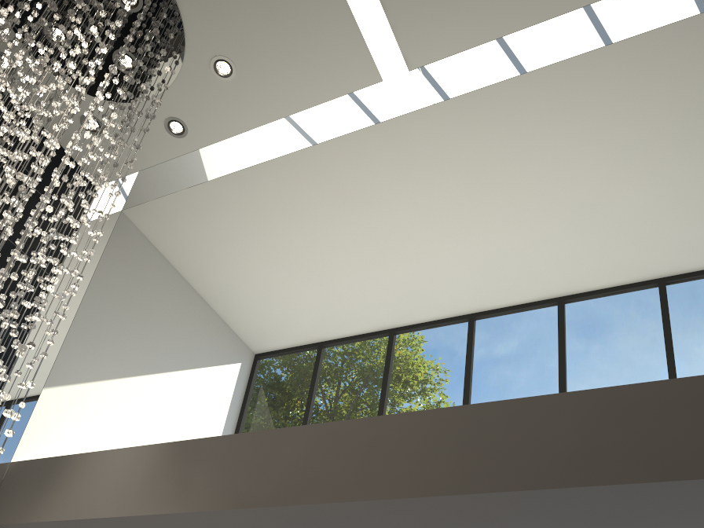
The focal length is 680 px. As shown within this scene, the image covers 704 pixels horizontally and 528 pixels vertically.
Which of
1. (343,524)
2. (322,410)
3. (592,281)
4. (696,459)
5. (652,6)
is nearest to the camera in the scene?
(696,459)

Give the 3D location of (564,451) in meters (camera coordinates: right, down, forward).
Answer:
(0.96, 0.83, 2.94)

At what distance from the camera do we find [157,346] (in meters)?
6.49

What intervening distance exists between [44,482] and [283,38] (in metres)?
3.47

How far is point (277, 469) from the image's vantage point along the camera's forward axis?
11.8 ft

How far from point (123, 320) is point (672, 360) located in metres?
4.76

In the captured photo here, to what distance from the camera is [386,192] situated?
5942 millimetres

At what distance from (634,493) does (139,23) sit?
4115 millimetres

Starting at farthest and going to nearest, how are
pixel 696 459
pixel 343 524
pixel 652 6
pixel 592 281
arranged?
pixel 592 281
pixel 652 6
pixel 343 524
pixel 696 459

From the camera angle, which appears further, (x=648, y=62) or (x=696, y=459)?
(x=648, y=62)

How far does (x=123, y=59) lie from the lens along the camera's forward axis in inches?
205

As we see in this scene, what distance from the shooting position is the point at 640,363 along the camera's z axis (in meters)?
5.70

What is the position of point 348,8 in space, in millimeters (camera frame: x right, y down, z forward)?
(-26, -1616, 4909)

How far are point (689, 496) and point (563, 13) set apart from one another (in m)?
3.20

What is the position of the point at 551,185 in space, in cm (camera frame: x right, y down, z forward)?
(158, -60, 566)

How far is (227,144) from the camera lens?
5833 mm

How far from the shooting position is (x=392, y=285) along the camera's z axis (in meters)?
6.76

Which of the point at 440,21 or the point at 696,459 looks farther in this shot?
the point at 440,21

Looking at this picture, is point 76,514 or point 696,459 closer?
point 696,459

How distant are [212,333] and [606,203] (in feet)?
13.4

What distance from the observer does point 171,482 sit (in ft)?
12.8

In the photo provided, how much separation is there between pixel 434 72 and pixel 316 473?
301 centimetres

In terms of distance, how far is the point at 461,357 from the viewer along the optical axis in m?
6.58
